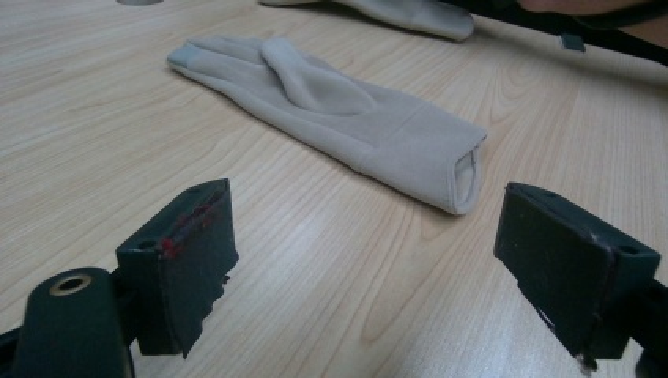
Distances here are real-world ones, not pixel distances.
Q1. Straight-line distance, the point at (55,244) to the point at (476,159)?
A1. 0.219 meters

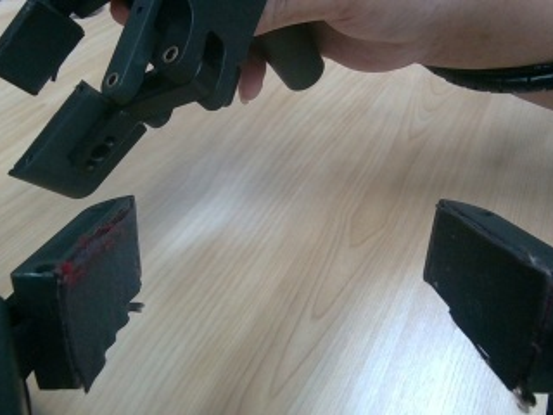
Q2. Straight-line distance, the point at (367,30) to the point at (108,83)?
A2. 0.107 meters

